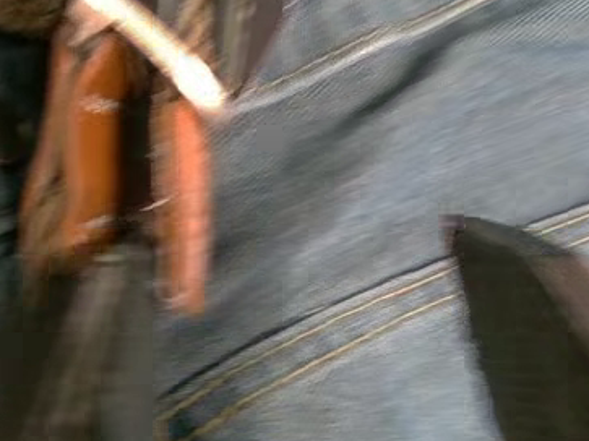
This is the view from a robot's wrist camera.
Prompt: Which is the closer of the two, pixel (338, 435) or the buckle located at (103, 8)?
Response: Looks like the buckle located at (103, 8).

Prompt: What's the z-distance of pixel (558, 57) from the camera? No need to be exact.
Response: It's 16 cm away.

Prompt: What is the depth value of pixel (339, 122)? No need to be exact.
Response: Roughly 14 cm from the viewpoint.

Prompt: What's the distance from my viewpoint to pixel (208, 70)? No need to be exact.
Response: Roughly 9 cm from the viewpoint.

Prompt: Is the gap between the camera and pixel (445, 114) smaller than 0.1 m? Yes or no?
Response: No

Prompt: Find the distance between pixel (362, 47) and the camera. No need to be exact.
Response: Estimated at 14 cm.

